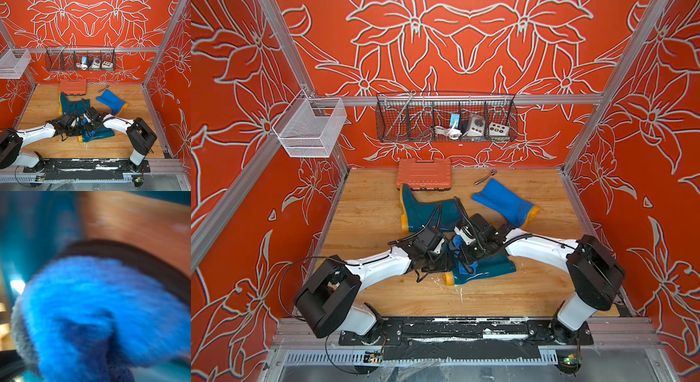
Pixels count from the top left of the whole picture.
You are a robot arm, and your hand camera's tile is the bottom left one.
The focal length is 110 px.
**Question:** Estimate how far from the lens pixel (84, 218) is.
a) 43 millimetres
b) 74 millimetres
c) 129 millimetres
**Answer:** c

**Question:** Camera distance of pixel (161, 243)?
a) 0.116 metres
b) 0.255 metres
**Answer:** a

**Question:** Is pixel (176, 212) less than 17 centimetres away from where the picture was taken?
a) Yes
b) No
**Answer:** a

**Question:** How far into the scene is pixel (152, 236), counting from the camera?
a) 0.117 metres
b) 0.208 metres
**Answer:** a

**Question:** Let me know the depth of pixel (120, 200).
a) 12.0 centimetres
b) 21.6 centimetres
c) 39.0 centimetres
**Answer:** a

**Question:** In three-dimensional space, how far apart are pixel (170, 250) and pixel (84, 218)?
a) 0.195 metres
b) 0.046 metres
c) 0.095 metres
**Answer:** c

